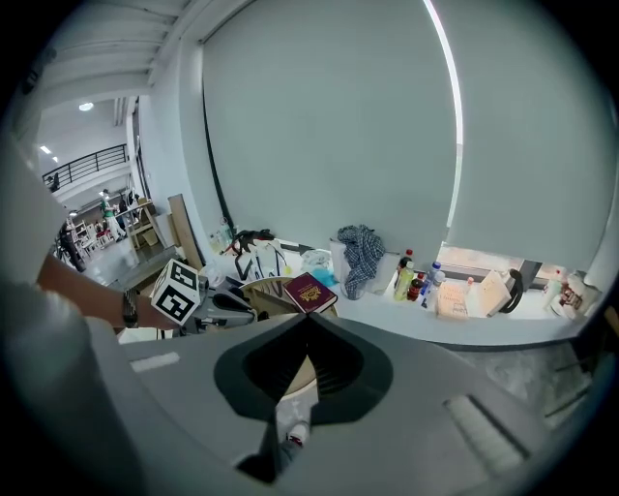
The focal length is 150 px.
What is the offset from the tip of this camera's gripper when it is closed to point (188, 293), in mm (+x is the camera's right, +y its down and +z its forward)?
(-194, 27, 88)

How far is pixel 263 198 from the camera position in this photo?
1045 mm

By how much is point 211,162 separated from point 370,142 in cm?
140.1

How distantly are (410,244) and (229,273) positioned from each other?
139.2cm

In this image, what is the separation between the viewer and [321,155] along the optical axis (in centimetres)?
70.3

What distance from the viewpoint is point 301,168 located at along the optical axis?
78.9cm

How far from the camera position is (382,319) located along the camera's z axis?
2.100 ft

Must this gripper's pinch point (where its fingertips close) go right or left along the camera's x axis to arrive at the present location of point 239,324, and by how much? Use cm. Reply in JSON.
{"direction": "left", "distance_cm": 13.7}

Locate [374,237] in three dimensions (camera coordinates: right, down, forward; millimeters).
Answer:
(296, -30, 635)

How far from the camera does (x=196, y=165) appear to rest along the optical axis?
41.27 inches

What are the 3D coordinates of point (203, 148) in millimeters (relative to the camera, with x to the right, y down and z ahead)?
(-1001, -901, 1053)

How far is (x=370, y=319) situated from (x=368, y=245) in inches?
14.61

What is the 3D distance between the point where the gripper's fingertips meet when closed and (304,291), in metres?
0.594

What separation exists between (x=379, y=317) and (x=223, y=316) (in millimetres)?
694

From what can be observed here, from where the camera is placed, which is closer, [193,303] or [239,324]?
[193,303]

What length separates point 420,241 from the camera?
637mm

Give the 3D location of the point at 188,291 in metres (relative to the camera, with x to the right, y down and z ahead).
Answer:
(-0.203, 0.078, 0.197)

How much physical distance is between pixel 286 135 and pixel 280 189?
342 millimetres

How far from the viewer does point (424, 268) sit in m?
0.664

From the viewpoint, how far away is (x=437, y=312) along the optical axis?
0.553 metres

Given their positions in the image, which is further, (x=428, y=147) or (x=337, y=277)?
(x=337, y=277)

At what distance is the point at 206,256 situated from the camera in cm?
148.4

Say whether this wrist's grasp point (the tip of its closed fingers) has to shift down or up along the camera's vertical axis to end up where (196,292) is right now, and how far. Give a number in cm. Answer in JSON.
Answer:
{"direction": "down", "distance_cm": 3.0}

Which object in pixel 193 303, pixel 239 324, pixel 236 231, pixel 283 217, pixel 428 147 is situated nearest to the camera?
pixel 193 303

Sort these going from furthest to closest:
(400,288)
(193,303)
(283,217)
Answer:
(283,217)
(400,288)
(193,303)

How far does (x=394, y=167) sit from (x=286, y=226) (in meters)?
0.763

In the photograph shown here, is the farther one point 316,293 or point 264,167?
point 264,167
